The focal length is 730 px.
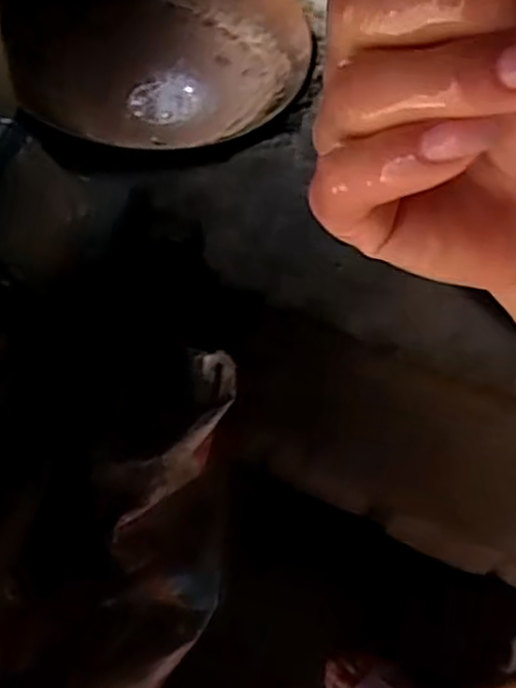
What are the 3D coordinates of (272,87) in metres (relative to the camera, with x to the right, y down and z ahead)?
(0.023, -0.396, 1.112)

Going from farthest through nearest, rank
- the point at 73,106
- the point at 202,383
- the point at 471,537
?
the point at 471,537
the point at 73,106
the point at 202,383

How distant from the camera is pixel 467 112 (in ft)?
0.47

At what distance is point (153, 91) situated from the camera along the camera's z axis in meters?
1.16

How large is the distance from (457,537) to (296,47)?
2.669 ft

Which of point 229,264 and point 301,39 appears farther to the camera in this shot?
point 301,39

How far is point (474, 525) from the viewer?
1143mm

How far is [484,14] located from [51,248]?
73.7 cm

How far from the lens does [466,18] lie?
0.462 ft

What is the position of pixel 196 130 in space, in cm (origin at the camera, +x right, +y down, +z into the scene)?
(-9.5, -33.3, 112.9)

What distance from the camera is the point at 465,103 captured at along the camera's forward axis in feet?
0.47

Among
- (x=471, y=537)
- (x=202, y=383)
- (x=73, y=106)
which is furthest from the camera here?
(x=471, y=537)

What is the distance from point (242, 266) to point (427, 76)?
0.71 m

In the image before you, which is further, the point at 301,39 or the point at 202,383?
the point at 301,39

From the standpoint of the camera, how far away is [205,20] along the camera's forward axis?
1.22 m

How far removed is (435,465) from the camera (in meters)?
1.07

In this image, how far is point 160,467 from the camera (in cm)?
66.6

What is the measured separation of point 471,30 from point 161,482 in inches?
22.67

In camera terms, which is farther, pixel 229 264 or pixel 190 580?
pixel 229 264

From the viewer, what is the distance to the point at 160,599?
2.493 feet

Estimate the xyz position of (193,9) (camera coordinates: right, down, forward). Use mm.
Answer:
(-110, -566, 1221)

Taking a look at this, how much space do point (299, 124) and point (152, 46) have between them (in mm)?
370
